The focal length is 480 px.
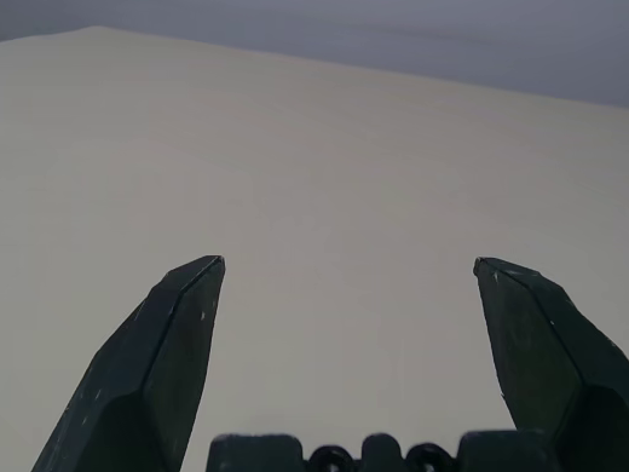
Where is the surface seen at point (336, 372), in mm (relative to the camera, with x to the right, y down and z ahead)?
(13, 77, 274)

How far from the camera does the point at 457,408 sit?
26.2 cm

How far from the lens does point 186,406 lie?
0.319 feet

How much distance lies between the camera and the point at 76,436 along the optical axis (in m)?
0.07

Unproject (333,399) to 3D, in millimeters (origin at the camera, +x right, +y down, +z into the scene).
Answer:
(10, 87, 255)

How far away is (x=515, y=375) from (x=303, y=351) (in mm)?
192

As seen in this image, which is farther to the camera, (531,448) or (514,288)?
(514,288)

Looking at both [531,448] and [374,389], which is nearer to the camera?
[531,448]

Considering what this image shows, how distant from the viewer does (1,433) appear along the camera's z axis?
0.670 ft

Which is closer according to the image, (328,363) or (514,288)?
(514,288)

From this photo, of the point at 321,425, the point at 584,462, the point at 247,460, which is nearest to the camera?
the point at 247,460

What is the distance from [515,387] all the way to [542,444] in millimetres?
42

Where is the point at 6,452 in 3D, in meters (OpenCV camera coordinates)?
(-0.130, 0.091, 0.196)

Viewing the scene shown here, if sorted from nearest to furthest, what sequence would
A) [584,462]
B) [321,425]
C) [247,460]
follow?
[247,460] < [584,462] < [321,425]

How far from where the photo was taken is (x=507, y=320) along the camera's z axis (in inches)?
4.26

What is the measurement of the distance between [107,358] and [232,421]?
16.6 centimetres

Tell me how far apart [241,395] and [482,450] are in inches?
7.98

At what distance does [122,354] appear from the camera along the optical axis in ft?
0.27

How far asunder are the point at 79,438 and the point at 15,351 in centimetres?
22.3

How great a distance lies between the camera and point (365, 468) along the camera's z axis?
61 mm

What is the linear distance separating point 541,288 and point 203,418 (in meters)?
0.18

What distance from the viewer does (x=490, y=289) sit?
117 millimetres

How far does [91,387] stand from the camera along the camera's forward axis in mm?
77
